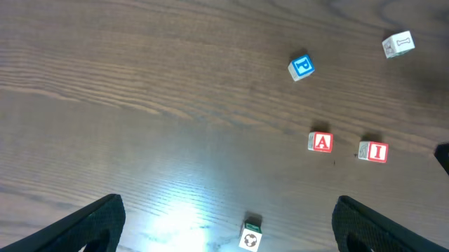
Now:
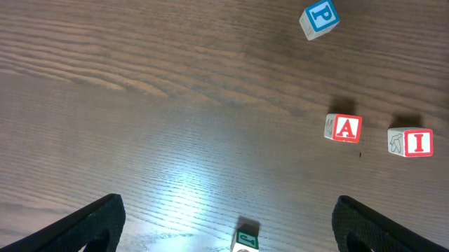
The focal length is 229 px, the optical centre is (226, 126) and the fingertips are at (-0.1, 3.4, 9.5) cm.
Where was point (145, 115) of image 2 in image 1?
[176, 133]
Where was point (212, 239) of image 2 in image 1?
[224, 229]
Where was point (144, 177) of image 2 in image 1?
[172, 180]
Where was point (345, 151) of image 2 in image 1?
[323, 159]
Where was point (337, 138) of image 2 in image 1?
[316, 149]
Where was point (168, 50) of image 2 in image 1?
[195, 86]
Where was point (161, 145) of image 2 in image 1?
[186, 156]
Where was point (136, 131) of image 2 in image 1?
[167, 145]
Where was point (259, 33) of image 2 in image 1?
[260, 76]
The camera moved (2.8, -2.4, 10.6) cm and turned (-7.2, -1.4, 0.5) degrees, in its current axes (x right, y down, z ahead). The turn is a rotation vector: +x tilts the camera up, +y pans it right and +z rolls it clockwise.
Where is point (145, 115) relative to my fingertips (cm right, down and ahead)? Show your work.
Same point in image 1: (176, 133)
Lens distortion: small
With the camera's turn undone = (176, 133) rotated by (7.2, 1.4, -0.5) degrees = (182, 105)
Shift in x = 182 - 145 = 37 px
Pixels from centre = 182 - 226 = -44 px
Depth = (focal length * move right - pixels from centre * move ahead) / shift = (229 * 2.8 - (-44) * 10.6) / 37 = (641.2 - (-466.4)) / 37 = 1107.6 / 37 = 29.9 cm
Right of the camera = (x - centre x) * depth / focal length = (145 - 226) * 29.9 / 229 = -10.6 cm
Down from the camera = (y - centre y) * depth / focal length = (115 - 126) * 29.9 / 229 = -1.4 cm
Offset = (right, down, depth) - fingertips = (-10.6, -1.4, 29.9) - (-0.1, 3.4, 9.5) = (-10.5, -4.8, 20.4) cm
Between the fingers? no
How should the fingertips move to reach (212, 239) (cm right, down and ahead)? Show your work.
Same point in image 1: (224, 229)
Lens distortion: small
With the camera's turn undone = (224, 229) rotated by (7.2, 1.4, -0.5) degrees = (230, 196)
Shift in y = 196 - 239 = -43 px
Pixels from centre = 196 - 126 = 70 px
Depth = (focal length * move down - pixels from centre * move ahead) / shift = (229 * (-2.4) - 70 * 10.6) / (-43) = (-549.6 - 742) / (-43) = -1291.6 / (-43) = 30.0 cm
Right of the camera = (x - centre x) * depth / focal length = (212 - 226) * 30.0 / 229 = -1.8 cm
Down from the camera = (y - centre y) * depth / focal length = (239 - 126) * 30.0 / 229 = 14.8 cm
Offset = (right, down, depth) - fingertips = (-1.8, 14.8, 30.0) - (-0.1, 3.4, 9.5) = (-1.7, 11.4, 20.5) cm
Between the fingers? no
